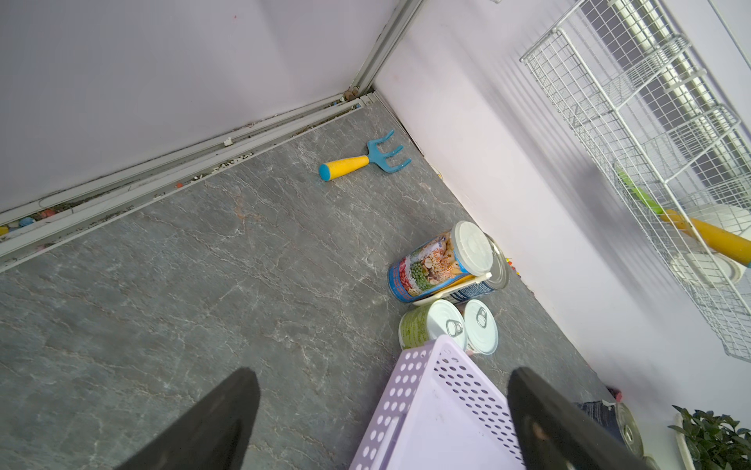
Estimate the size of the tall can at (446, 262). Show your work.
Real size ≈ 15.2 cm
Endpoints: (395, 295), (486, 238)
Apparent size = √((486 - 395)² + (295 - 238)²) = 107 px
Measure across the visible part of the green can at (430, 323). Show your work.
Real size ≈ 9.4 cm
Endpoints: (400, 323), (464, 325)
Apparent size = √((464 - 400)² + (325 - 323)²) = 64 px
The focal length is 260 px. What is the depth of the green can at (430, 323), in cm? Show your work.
Depth = focal length · real size / apparent size = 260 · 9.4 / 64 = 38.2 cm
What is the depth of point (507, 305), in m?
0.575
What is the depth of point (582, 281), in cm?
61.6
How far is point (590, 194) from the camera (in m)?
0.529
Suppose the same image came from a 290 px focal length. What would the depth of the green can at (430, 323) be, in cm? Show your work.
Depth = focal length · real size / apparent size = 290 · 9.4 / 64 = 42.6 cm
